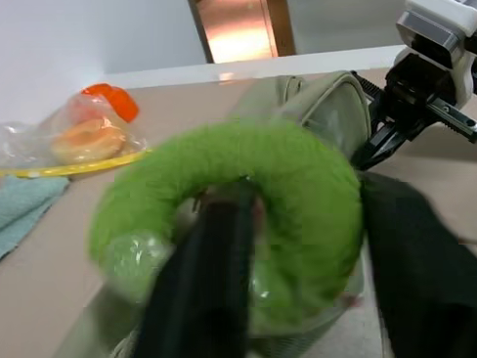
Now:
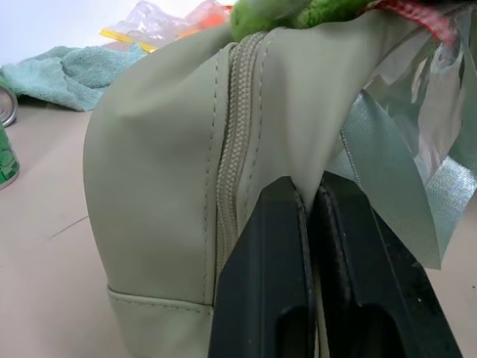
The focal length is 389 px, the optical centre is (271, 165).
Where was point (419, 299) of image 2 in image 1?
on the gripper
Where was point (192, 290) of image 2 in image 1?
out of view
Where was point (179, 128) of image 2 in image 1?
out of view
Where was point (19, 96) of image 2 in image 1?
out of view
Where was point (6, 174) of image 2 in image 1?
out of view
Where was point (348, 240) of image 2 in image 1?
on the gripper
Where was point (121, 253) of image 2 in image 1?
out of view
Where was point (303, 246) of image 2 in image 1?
on the gripper
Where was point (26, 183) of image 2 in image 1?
out of view
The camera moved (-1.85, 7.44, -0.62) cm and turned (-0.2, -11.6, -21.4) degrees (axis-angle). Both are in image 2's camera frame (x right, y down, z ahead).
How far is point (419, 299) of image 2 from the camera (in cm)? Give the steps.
Match in image 1: it moves with the camera, so can't triangulate
Estimated depth ≈ 6.1 cm
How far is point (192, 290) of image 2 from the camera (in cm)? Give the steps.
Match in image 1: out of view, so can't triangulate
Estimated depth ≈ 12.3 cm
